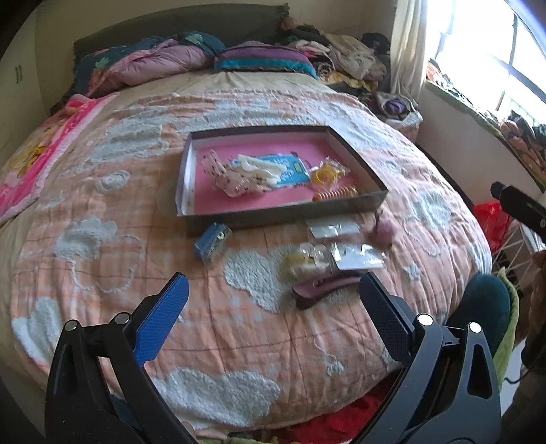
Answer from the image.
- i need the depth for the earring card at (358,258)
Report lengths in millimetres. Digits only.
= 244
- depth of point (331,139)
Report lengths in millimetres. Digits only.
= 426
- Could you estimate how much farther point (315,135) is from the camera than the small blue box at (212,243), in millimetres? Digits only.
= 215
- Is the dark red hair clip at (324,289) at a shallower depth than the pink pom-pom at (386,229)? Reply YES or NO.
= YES
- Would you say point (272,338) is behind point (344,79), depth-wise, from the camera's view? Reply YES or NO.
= NO
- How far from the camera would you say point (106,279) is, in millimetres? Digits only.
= 193
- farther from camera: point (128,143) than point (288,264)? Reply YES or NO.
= YES
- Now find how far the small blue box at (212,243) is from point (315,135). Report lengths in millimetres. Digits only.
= 338
